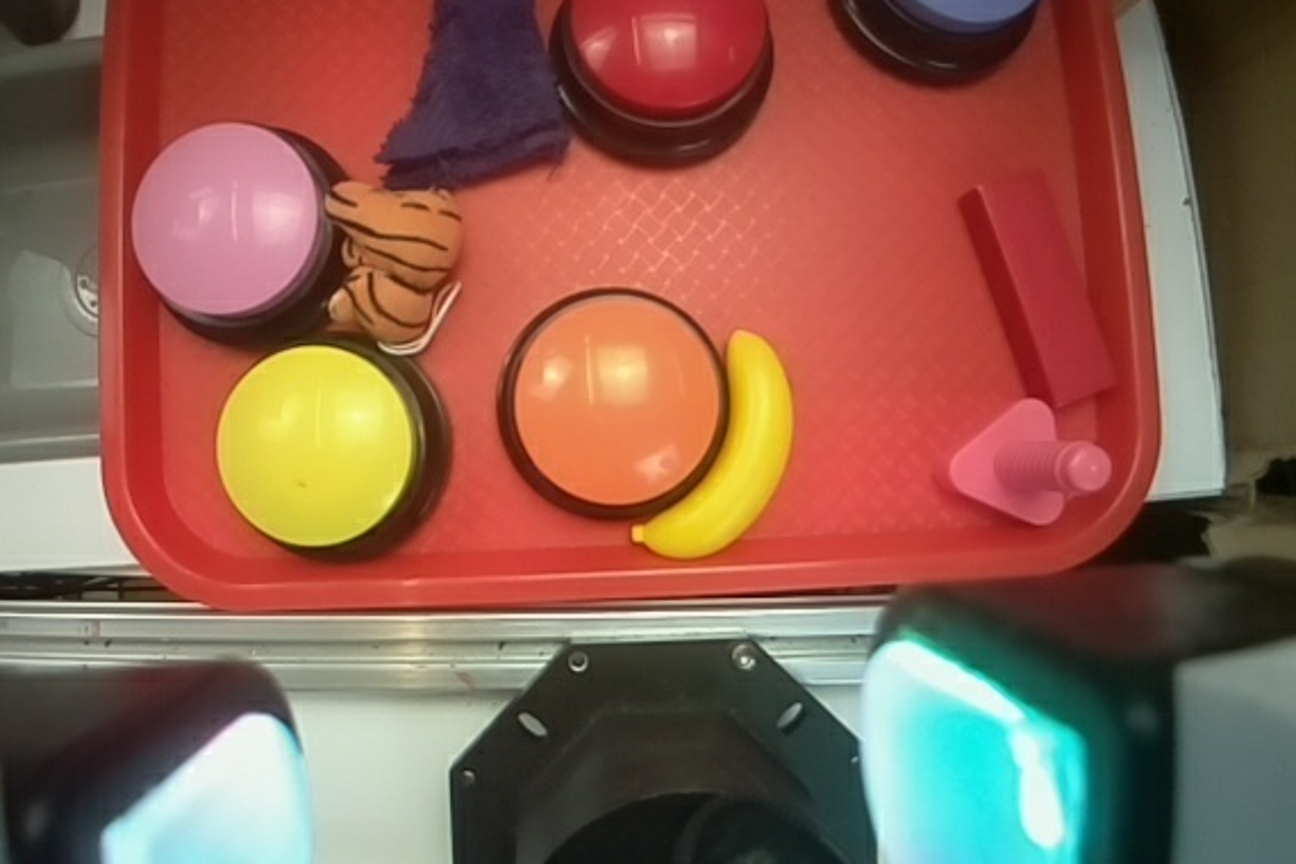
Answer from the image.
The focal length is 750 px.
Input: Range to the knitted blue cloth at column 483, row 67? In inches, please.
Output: 11.2 inches.
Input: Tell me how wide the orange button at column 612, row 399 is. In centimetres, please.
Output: 7.8 centimetres.
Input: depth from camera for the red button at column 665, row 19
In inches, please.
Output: 10.1 inches.
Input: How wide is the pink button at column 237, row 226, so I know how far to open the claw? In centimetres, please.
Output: 7.4 centimetres.
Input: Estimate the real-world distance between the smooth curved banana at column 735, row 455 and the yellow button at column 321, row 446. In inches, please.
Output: 5.7 inches.
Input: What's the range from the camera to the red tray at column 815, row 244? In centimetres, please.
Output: 29.4 centimetres.
